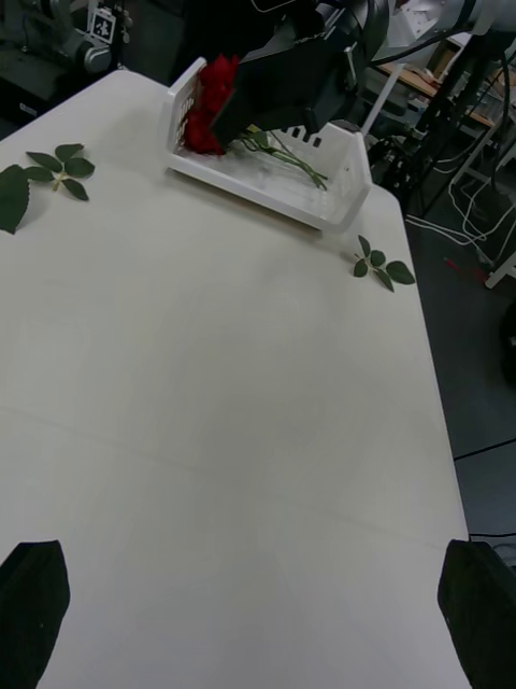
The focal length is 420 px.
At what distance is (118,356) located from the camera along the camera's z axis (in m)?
0.45

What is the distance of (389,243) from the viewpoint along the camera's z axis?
2.859ft

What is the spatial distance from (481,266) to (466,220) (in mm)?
589

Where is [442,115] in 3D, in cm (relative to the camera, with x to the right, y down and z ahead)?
(46.3, -56.9, 103.6)

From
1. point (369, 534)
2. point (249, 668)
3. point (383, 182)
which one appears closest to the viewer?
point (249, 668)

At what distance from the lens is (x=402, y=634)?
1.222 feet

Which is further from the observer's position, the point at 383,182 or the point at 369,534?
the point at 383,182

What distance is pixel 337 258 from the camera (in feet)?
2.46

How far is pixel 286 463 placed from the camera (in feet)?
1.45

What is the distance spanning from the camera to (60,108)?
739 mm

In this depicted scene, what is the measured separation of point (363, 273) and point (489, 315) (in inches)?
84.34

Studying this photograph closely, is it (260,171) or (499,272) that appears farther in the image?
(499,272)

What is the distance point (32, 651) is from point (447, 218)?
12.125ft

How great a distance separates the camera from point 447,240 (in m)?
3.01

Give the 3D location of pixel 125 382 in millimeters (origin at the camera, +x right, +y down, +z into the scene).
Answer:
(-134, 39, 433)

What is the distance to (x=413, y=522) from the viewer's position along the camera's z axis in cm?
45.2

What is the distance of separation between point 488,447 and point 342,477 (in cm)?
157.4

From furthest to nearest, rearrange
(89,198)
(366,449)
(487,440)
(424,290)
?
(424,290), (487,440), (89,198), (366,449)

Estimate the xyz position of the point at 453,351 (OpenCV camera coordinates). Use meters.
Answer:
(1.004, 0.034, 2.137)

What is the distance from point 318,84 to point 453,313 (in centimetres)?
229.1

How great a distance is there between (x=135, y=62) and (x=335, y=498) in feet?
11.47

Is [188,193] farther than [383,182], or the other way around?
[383,182]

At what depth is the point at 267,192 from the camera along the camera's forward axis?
80.3 centimetres
